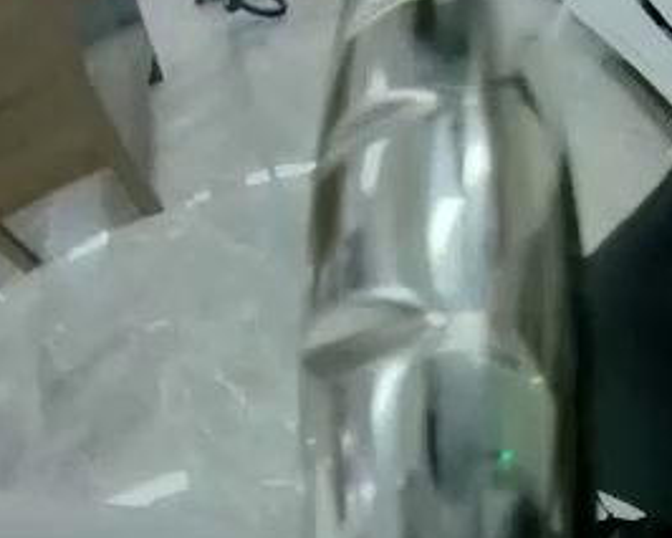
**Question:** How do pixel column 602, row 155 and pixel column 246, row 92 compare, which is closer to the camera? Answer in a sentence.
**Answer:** Pixel column 602, row 155 is nearer.

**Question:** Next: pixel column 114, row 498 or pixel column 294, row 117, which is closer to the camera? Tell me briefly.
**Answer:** Pixel column 114, row 498, it seems.

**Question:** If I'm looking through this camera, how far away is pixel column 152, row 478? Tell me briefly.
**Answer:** Somewhere near 71.9 centimeters.

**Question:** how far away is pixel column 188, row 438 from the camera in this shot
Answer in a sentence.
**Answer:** It's roughly 76.1 centimeters from the lens.

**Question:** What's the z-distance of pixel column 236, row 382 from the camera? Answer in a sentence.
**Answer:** The camera is 82.0 centimeters from pixel column 236, row 382.

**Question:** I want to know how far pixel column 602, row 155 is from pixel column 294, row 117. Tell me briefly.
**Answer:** Roughly 105.0 centimeters.

